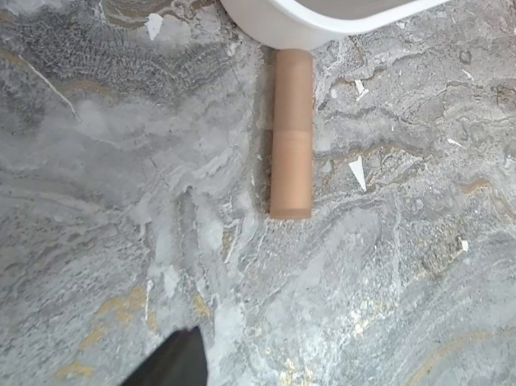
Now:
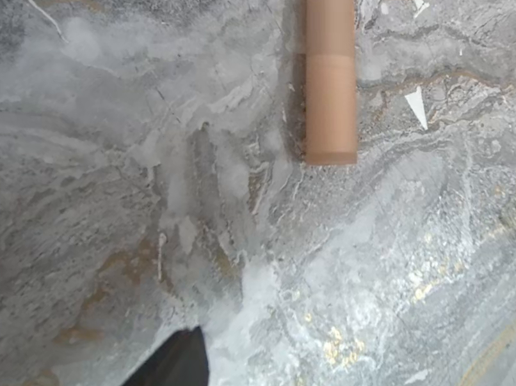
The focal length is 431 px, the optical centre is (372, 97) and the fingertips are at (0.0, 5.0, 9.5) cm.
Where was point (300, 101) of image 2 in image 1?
[266, 168]
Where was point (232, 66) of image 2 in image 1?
[212, 139]
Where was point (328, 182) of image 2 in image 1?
[287, 235]
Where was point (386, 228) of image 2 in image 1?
[332, 273]
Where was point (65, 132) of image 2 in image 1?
[74, 195]
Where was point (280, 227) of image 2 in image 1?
[247, 274]
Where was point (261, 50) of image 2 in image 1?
[236, 127]
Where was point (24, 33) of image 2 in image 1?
[44, 113]
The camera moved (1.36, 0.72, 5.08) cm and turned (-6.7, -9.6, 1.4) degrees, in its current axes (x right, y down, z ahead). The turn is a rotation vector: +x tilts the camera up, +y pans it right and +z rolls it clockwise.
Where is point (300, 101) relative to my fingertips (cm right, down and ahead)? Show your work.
In image 1: (266, 168)
Lens distortion: small
With the camera's turn undone = (266, 168) rotated by (6.7, 9.6, -1.4) degrees = (342, 117)
Disparity in x = 342 - 300 = 42 px
Pixels from centre = 342 - 372 = -30 px
Depth = (focal length * move right - pixels from centre * move ahead) / disparity = (431 * 1.36 - (-30) * 5.08) / 42 = (586.16 - (-152.4)) / 42 = 738.56 / 42 = 17.6 cm
Right of the camera = (x - centre x) * depth / focal length = (300 - 372) * 17.6 / 431 = -2.9 cm
Down from the camera = (y - centre y) * depth / focal length = (101 - 97) * 17.6 / 431 = 0.2 cm
Offset = (right, down, depth) - fingertips = (-2.9, 0.2, 17.6) - (0.0, 5.0, 9.5) = (-2.9, -4.8, 8.1) cm
Would the fingertips close on that exact spot? no
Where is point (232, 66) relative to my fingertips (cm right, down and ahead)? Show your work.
In image 1: (212, 139)
Lens distortion: small
With the camera's turn undone = (212, 139) rotated by (6.7, 9.6, -1.4) degrees = (291, 90)
Disparity in x = 291 - 232 = 59 px
Pixels from centre = 291 - 372 = -81 px
Depth = (focal length * move right - pixels from centre * move ahead) / disparity = (431 * 1.36 - (-81) * 5.08) / 59 = (586.16 - (-411.48)) / 59 = 997.64 / 59 = 16.9 cm
Right of the camera = (x - centre x) * depth / focal length = (232 - 372) * 16.9 / 431 = -5.5 cm
Down from the camera = (y - centre y) * depth / focal length = (66 - 97) * 16.9 / 431 = -1.2 cm
Offset = (right, down, depth) - fingertips = (-5.5, -1.2, 16.9) - (0.0, 5.0, 9.5) = (-5.5, -6.2, 7.4) cm
Would the fingertips close on that exact spot? no
